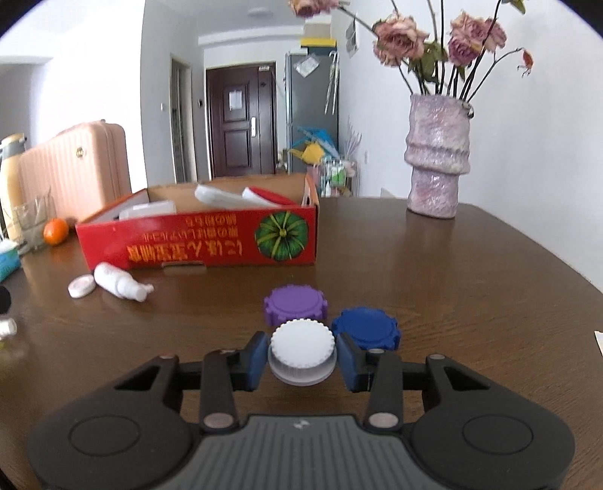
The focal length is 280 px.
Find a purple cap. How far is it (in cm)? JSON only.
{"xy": [294, 303], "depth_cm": 23.0}
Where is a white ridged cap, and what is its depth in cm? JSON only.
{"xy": [302, 349], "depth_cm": 12.7}
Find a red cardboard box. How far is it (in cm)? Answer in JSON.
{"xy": [211, 245], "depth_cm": 30.7}
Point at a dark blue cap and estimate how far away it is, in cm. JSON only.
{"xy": [365, 327], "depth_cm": 20.1}
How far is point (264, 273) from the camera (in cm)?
30.9
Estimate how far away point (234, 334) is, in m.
0.220
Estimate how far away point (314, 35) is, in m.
2.688
